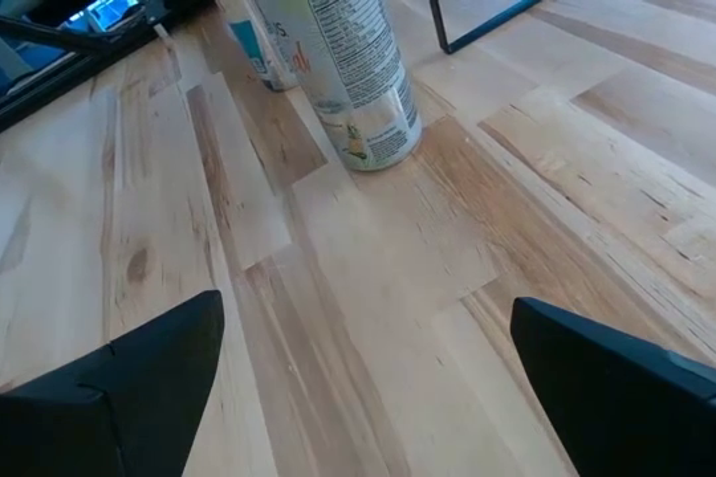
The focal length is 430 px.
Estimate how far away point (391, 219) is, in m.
0.24
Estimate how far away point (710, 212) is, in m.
0.18
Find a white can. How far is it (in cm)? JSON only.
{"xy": [338, 48], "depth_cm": 20.6}
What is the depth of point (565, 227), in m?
0.20
